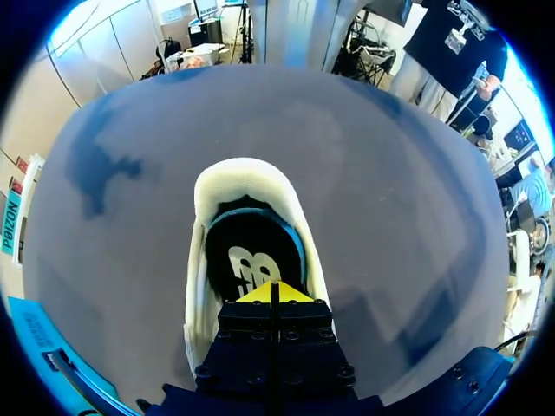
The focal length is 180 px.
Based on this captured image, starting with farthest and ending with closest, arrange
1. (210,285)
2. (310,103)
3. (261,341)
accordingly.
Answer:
(310,103) → (210,285) → (261,341)

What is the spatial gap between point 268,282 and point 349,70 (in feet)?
8.034

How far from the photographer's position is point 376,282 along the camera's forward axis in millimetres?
171

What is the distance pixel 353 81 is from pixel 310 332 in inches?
17.13

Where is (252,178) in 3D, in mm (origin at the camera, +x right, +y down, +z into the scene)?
(-9, -13, 70)

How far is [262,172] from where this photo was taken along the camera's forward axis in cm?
6.9

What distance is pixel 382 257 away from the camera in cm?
18.0

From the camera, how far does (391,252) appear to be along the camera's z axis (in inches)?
7.18

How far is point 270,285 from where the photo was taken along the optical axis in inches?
3.93

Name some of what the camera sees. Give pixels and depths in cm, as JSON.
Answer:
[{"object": "black insole", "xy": [247, 250], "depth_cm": 9.5}]

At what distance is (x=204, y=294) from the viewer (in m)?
0.091

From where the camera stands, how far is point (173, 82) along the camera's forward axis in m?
0.275

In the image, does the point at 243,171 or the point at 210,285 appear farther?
the point at 210,285

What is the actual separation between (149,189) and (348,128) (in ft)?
0.954

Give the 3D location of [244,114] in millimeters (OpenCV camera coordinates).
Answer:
(-45, -142, 239)

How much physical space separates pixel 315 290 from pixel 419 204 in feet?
0.740

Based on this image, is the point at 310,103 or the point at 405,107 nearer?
the point at 310,103

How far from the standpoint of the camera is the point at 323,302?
0.083 m
